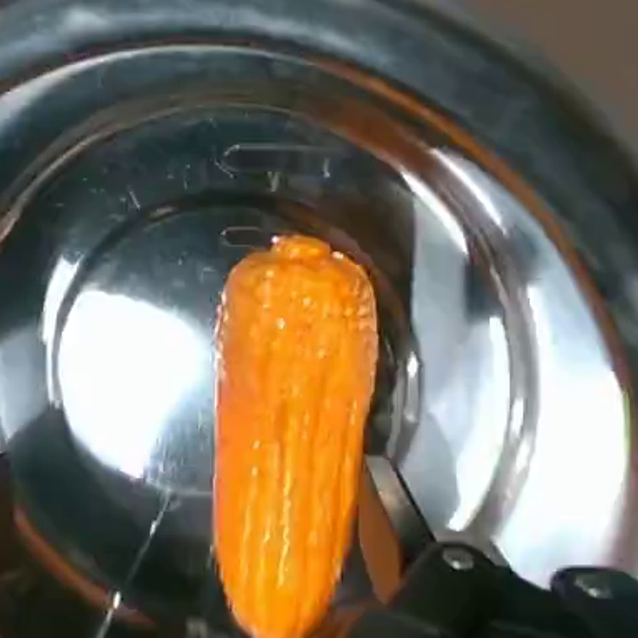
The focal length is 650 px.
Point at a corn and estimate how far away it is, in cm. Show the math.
Location: (295, 328)
Opposite edges: (216, 435), (361, 438)
Size in pixels = sqrt((361 - 216)**2 + (438 - 435)**2) = 145 px
True size ~ 3.6 cm
Distance = focal length * true size / size in pixels = 650 * 3.6 / 145 = 16.1 cm
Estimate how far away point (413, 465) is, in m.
0.213
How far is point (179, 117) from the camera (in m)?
0.207
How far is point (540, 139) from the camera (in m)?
0.143
